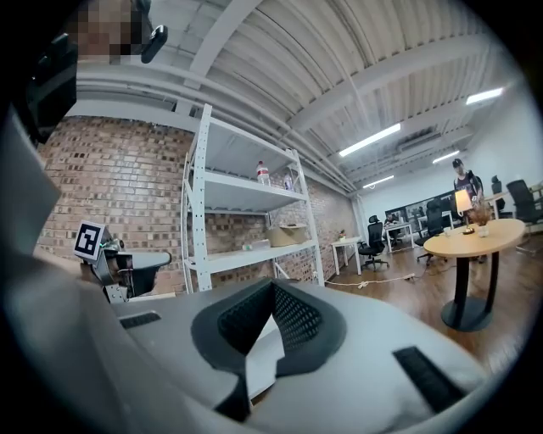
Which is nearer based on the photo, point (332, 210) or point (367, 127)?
point (367, 127)

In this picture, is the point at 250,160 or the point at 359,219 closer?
the point at 250,160

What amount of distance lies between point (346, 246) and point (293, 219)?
246.9 cm

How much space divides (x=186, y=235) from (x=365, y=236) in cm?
588.1

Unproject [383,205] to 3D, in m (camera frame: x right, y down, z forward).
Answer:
(4.301, -0.336, 4.000)

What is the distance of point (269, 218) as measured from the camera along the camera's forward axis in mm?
1580

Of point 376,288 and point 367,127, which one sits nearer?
point 376,288

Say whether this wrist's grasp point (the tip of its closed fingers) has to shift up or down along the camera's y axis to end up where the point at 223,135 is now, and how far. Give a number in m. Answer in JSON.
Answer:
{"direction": "up", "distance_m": 0.621}

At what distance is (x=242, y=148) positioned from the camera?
3.242 feet

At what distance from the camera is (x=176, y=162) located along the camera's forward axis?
100.7cm

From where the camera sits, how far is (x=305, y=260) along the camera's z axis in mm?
1943

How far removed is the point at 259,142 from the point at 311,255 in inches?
74.92

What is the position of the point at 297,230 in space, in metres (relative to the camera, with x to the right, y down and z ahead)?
(0.188, 0.121, 0.908)

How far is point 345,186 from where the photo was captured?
420.7 cm

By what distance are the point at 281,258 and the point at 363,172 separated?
12.885 feet

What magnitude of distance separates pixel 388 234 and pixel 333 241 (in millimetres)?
1883

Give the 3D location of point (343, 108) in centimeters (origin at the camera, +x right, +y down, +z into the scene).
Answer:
(118.7, -174.4, 158.8)

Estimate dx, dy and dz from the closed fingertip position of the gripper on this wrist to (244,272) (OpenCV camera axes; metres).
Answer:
(-0.266, 0.547, 1.126)

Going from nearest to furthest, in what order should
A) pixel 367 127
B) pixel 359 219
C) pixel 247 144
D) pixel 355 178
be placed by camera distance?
pixel 247 144 → pixel 367 127 → pixel 355 178 → pixel 359 219

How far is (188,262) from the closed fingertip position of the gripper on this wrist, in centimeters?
85.8

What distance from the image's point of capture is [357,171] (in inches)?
141.18

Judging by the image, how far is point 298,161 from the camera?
1257 millimetres

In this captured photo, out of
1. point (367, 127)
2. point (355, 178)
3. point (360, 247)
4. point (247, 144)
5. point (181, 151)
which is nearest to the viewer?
point (247, 144)

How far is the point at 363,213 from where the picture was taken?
461.2 centimetres

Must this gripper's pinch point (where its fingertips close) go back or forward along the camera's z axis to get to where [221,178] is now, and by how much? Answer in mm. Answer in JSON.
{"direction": "forward", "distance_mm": 506}

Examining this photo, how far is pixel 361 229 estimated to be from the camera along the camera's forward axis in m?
4.722

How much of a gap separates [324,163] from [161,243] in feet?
10.648
